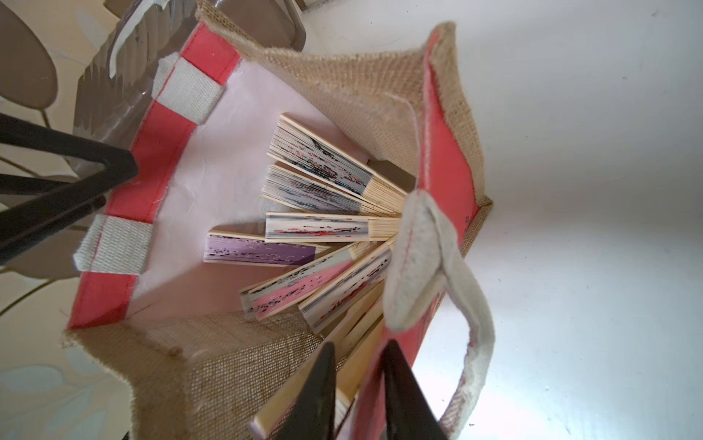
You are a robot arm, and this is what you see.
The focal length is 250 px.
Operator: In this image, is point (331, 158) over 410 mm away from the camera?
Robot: no
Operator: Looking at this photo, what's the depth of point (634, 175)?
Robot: about 231 mm
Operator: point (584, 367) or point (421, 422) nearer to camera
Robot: point (421, 422)
